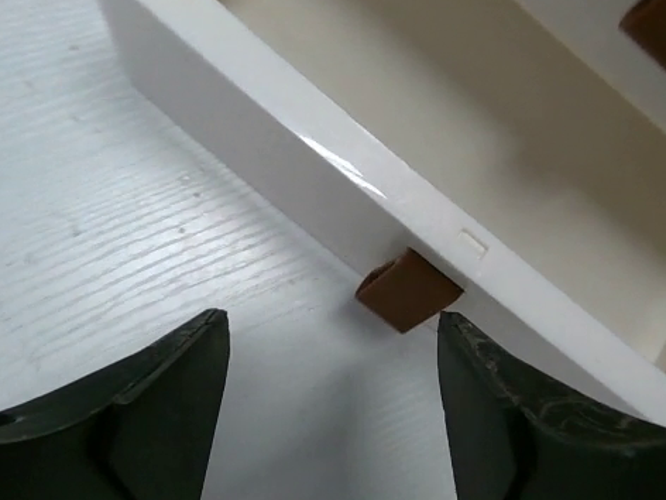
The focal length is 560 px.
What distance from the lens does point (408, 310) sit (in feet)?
0.55

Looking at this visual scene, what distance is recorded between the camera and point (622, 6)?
13.0cm

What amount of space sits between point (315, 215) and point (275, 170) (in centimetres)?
2.2

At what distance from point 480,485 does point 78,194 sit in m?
0.16

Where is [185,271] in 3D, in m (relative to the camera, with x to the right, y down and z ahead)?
(-0.052, 0.008, 0.199)

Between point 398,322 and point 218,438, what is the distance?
0.08m

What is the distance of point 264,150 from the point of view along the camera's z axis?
16.1 centimetres

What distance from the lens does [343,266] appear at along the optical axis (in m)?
0.21

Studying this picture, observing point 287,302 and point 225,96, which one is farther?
point 287,302

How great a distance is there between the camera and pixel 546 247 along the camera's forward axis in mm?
230

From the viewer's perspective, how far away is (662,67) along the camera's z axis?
12.6cm

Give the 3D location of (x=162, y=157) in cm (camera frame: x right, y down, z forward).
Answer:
(-6.1, -3.3, 20.2)

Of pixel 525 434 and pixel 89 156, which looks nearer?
pixel 525 434

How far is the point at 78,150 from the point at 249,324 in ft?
0.28

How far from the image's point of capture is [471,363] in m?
0.10

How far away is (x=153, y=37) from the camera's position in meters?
0.15

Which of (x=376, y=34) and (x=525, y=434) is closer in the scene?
(x=525, y=434)

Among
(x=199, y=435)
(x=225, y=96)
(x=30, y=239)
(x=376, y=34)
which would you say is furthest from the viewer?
(x=376, y=34)

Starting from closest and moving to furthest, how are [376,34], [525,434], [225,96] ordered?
[525,434] → [225,96] → [376,34]

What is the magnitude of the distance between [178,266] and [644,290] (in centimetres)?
19.6

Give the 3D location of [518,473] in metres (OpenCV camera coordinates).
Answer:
(0.025, 0.030, 0.074)

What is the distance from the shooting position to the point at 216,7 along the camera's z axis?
135 millimetres

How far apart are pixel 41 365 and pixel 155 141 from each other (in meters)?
0.09
